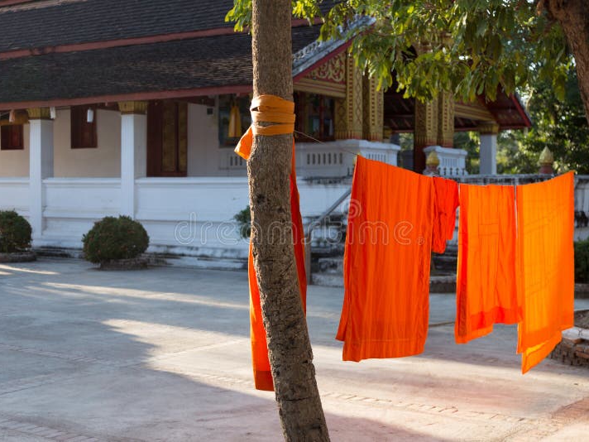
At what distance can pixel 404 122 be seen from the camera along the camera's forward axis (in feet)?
85.5

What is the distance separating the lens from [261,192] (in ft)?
14.1

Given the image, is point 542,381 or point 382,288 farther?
point 542,381

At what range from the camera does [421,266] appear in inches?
256

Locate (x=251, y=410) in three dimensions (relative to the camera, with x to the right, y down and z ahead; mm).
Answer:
(-330, 1442, 6545)

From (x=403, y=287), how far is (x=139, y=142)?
43.5 ft

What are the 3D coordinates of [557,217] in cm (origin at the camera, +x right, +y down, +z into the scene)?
(253, -4, 827)

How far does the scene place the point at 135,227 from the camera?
17018mm

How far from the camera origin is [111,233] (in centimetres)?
1668

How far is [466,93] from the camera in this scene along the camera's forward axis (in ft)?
31.0

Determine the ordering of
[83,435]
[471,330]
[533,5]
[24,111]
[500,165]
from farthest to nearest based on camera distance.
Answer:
1. [500,165]
2. [24,111]
3. [533,5]
4. [471,330]
5. [83,435]

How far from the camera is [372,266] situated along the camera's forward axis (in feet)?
20.1

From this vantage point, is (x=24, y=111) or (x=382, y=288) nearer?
(x=382, y=288)

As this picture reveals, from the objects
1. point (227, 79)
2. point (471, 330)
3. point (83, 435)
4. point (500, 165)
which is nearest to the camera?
point (83, 435)

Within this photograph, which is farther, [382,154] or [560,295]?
[382,154]

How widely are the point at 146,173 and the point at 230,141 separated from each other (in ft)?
7.65

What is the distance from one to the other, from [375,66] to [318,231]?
7.13 meters

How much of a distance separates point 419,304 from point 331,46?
12.0m

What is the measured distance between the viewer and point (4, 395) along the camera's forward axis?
22.8 ft

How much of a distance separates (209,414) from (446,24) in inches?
224

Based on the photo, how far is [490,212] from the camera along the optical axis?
738cm

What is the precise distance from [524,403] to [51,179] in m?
15.4

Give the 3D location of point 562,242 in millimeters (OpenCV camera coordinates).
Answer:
(2600, 205, 8352)
